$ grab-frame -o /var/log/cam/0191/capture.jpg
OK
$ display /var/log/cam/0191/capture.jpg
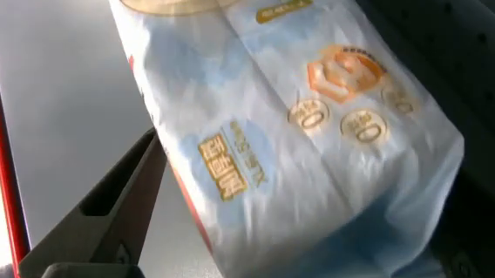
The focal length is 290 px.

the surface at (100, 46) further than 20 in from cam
No
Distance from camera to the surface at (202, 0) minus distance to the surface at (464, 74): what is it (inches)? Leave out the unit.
-2.3
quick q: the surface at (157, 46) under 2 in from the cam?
No
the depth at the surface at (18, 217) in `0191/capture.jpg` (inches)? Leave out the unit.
7.8
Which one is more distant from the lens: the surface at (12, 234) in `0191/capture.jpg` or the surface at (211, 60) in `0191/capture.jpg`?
surface at (12, 234) in `0191/capture.jpg`
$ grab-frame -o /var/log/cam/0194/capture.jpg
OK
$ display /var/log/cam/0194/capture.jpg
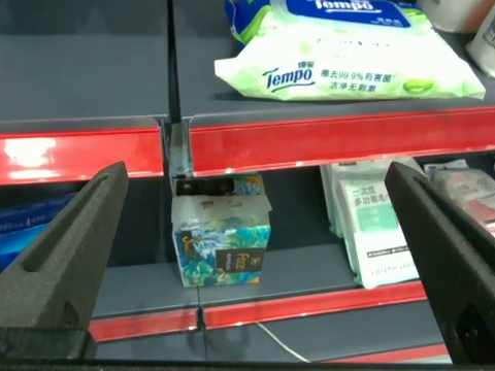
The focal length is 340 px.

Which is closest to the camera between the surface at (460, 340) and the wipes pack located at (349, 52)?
surface at (460, 340)
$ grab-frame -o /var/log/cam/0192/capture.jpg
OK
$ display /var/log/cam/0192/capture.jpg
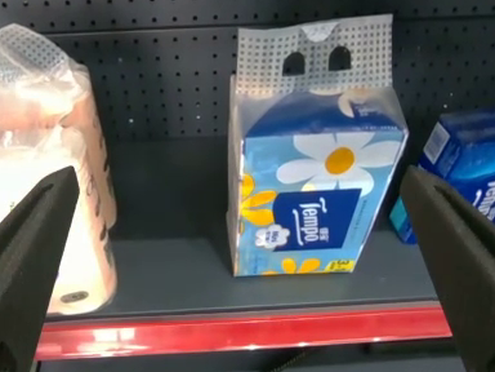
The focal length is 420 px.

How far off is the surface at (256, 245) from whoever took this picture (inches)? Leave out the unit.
16.9
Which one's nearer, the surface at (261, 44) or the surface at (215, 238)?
surface at (261, 44)
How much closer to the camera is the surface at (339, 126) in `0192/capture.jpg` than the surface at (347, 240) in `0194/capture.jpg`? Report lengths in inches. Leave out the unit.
11.9
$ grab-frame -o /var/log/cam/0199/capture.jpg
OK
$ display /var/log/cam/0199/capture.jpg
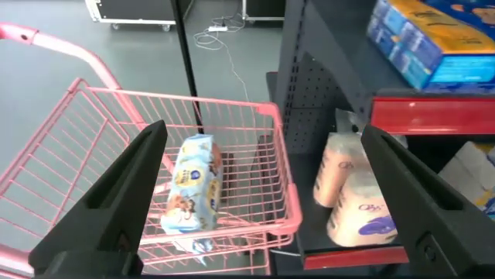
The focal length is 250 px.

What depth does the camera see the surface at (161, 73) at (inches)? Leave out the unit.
77.7
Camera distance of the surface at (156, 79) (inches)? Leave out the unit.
76.0
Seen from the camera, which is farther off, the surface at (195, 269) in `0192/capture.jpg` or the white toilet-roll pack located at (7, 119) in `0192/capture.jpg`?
surface at (195, 269) in `0192/capture.jpg`
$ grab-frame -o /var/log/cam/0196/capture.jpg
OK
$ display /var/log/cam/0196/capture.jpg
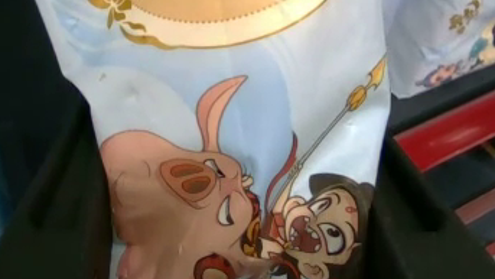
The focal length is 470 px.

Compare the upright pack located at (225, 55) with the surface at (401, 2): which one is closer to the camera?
upright pack located at (225, 55)
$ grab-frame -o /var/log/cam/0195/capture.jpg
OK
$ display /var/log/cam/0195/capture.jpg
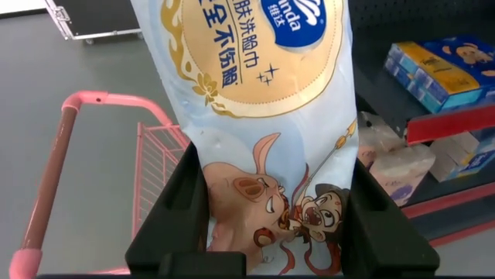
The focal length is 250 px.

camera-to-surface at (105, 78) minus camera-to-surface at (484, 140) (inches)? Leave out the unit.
54.9
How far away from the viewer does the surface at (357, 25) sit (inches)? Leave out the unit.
24.0
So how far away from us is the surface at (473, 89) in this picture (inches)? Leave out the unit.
15.1
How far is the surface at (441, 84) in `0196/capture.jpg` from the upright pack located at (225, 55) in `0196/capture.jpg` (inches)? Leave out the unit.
12.9
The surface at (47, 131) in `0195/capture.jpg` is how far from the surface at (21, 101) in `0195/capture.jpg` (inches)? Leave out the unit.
16.8
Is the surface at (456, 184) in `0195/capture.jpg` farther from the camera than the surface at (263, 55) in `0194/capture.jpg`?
Yes
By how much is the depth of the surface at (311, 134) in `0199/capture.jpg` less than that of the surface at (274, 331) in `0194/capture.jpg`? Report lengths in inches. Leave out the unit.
4.8
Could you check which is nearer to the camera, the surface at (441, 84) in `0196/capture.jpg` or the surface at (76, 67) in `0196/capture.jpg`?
surface at (76, 67) in `0196/capture.jpg`
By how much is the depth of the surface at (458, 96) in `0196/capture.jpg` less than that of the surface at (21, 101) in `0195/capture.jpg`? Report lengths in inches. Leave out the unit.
60.4
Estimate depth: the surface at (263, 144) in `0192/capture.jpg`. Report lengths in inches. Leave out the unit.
13.3
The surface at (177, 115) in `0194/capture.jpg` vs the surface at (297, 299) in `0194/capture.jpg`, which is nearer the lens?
surface at (177, 115) in `0194/capture.jpg`
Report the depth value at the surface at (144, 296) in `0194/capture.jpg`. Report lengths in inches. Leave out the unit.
23.1
